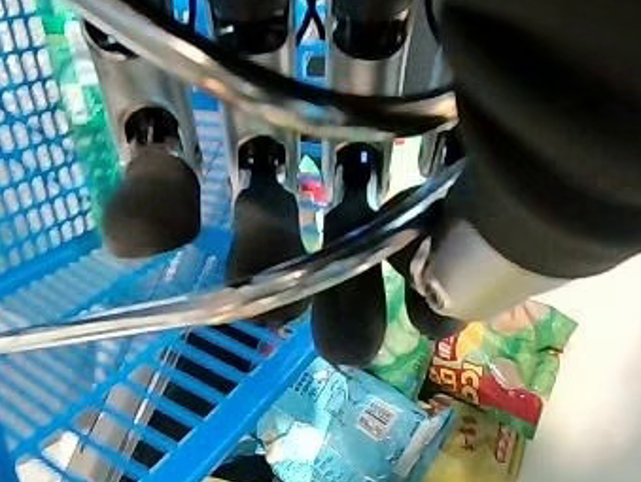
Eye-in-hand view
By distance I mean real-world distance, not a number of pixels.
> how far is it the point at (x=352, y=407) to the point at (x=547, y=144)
Approximately 511 millimeters.
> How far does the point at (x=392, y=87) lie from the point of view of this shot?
Approximately 121 millimeters.
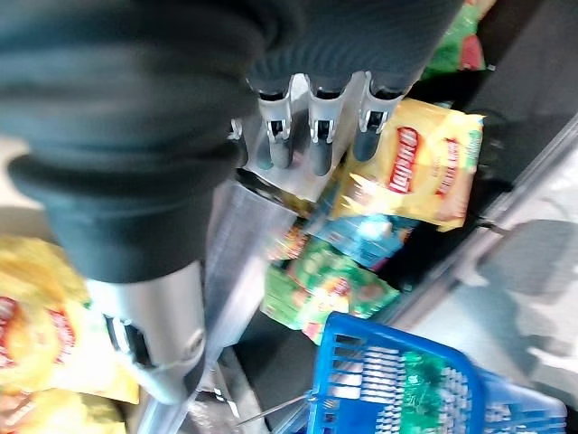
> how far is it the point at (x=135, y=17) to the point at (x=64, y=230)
Approximately 45 millimeters.
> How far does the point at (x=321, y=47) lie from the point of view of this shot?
Approximately 74 millimeters.
